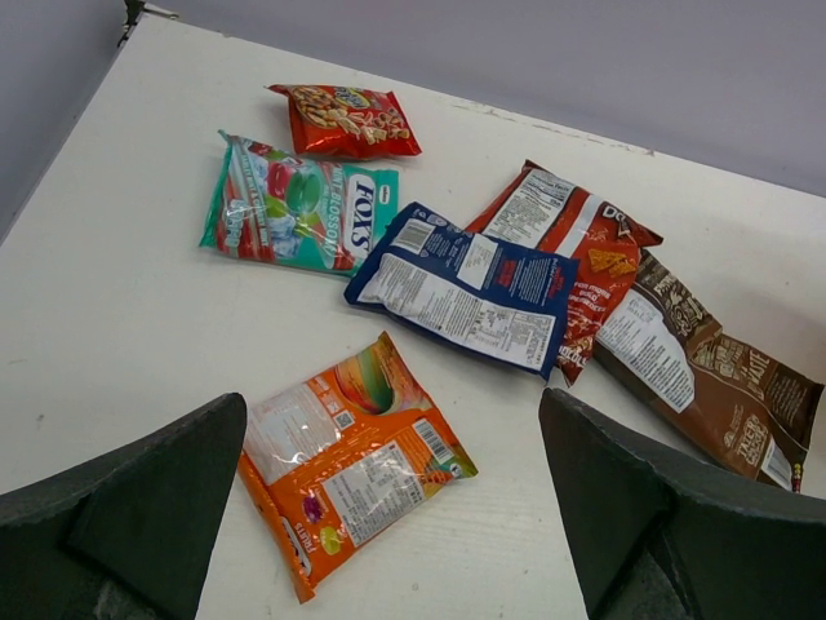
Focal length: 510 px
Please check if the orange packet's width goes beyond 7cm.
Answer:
yes
